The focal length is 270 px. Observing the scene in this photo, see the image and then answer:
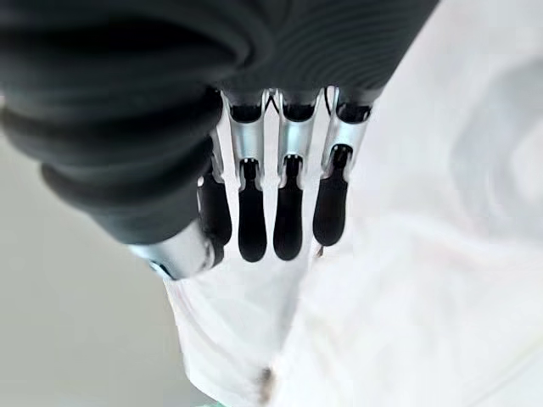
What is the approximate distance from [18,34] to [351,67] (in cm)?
6.8

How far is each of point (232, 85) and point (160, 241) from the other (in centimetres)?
5.4

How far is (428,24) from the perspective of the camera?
7.85 inches

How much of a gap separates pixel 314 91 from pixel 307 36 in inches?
1.60

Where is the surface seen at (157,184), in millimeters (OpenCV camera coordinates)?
(-26, -8, 68)

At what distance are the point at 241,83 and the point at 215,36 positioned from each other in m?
0.019

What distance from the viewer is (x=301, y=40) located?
0.189ft

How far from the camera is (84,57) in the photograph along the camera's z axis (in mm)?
42

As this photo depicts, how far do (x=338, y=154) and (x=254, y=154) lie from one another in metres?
0.040

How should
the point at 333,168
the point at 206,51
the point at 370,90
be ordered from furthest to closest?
the point at 333,168 → the point at 370,90 → the point at 206,51

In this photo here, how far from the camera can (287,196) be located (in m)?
0.137

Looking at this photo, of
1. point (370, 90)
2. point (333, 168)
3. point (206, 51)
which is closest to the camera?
point (206, 51)

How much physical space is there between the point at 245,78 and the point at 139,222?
0.049 meters

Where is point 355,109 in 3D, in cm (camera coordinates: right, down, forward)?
(4.1, -4.5, 11.4)

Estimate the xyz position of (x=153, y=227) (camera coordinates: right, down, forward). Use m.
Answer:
(-0.032, 0.003, 0.082)

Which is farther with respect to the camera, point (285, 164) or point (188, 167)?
point (285, 164)

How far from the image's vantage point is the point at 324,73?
6.9 centimetres

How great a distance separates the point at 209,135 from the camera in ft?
0.233

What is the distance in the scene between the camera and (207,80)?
2.29 inches

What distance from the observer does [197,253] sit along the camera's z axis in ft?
0.344

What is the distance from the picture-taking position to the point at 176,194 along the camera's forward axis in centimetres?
7.4

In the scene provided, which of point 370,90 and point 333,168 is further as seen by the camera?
point 333,168

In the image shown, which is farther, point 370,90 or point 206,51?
point 370,90
